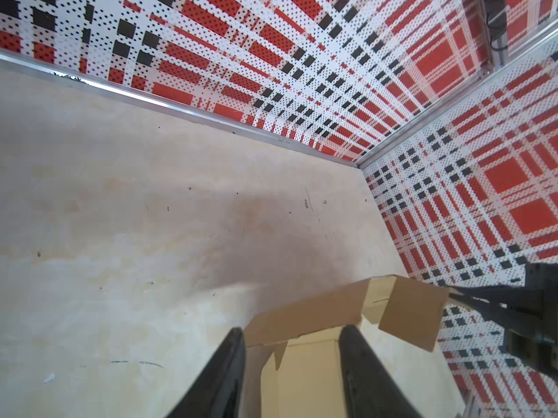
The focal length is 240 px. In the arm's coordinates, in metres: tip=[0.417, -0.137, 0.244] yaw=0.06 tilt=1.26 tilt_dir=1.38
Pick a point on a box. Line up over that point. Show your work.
Box: at (399, 303)
Where the gripper would land: (146, 391)
Offset right in the picture ≈ 0.145 m
Offset up in the picture ≈ 0.052 m
Picture right, in the arm's axes = (cos(yaw), sin(yaw)) = (cos(0.06), sin(0.06)) = (0.998, 0.060)
Picture up, in the arm's axes = (-sin(yaw), cos(yaw)) = (-0.060, 0.998)
Move = offset right × picture right + offset up × picture up = 0.145 × (0.998, 0.060) + 0.052 × (-0.060, 0.998) = (0.142, 0.061) m
Target = tip + move = (0.417, -0.137) + (0.142, 0.061) = (0.559, -0.076) m
Length of the move = √(0.142² + 0.061²) = 0.155 m
Lined up before the move (within 0.02 m)? 0.155 ≥ 0.02, so no
